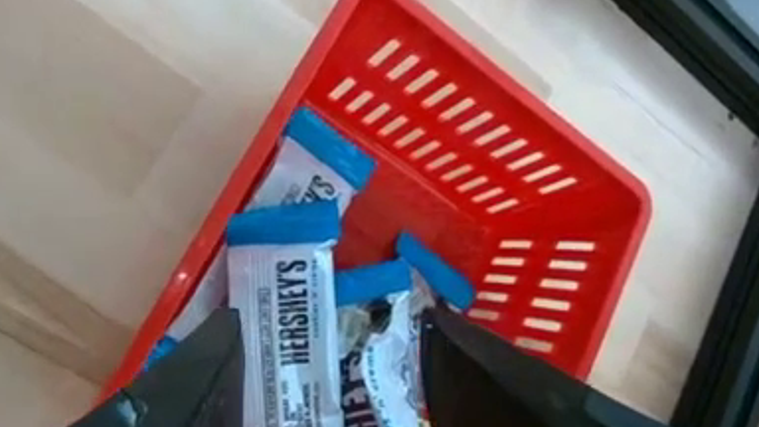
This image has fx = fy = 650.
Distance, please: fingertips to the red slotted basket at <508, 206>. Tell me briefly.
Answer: My estimate: 5.3 in.
